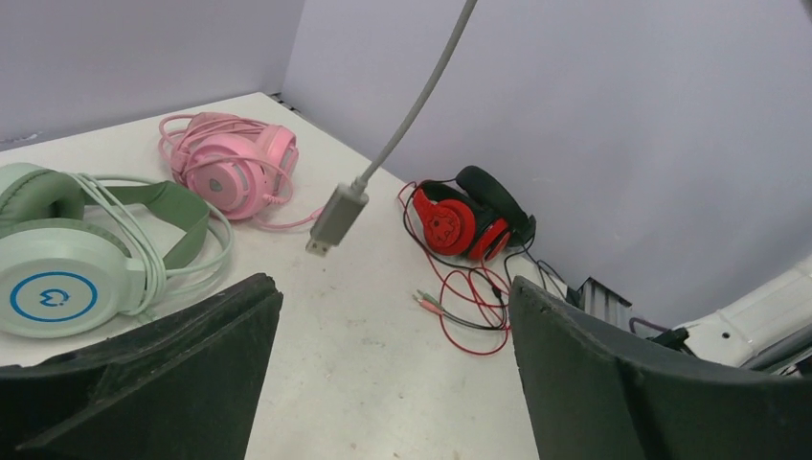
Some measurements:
From the camera's view, to catch the headset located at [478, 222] before it topples sideways into the pink headphones, put the support on its left or right side?

Left

Suppose each object is pasted where the other one was. Is the pink headphones now to the left or right of the headset?

Right

